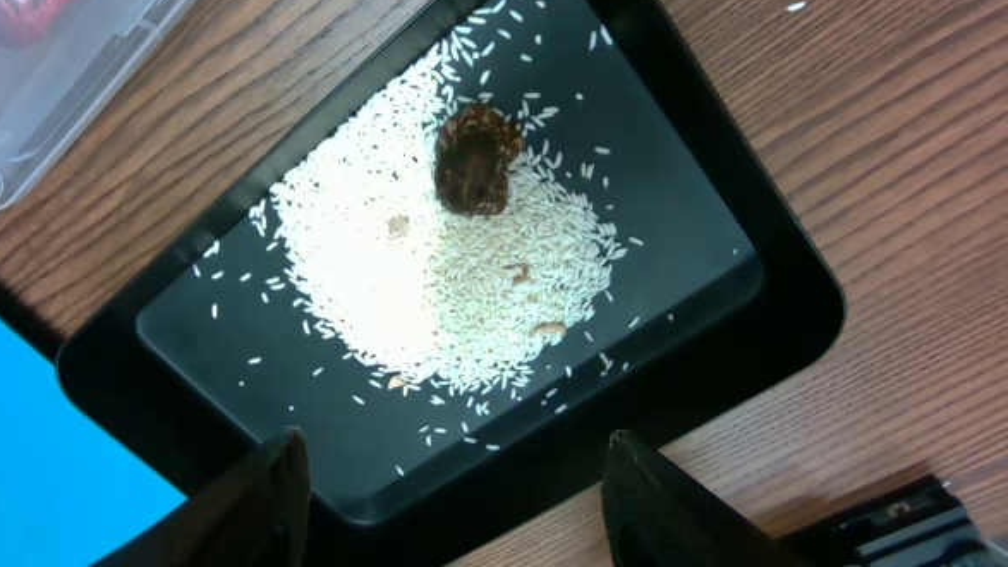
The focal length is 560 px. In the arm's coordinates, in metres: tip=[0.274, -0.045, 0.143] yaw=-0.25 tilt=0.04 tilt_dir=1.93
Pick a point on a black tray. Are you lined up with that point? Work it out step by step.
Black tray: at (754, 306)
Going straight down, the gripper lands at: (464, 215)
Gap right in the image ≈ 0.124 m
Gap up in the image ≈ -0.043 m
Image right, in the arm's axes = (cos(yaw), sin(yaw)) = (cos(-0.25), sin(-0.25)) = (0.969, -0.247)
Image up, in the arm's axes = (-sin(yaw), cos(yaw)) = (0.247, 0.969)
Move = gap right * image right + gap up * image up = 0.124 * (0.969, -0.247) + (-0.043) * (0.247, 0.969) = (0.110, -0.072) m
Goal = tip + move = (0.274, -0.045) + (0.110, -0.072) = (0.384, -0.117) m
Distance to move = sqrt(0.110^2 + (-0.072)^2) = 0.131 m
Lined up (within 0.02 m)? 0.131 >= 0.02, so no
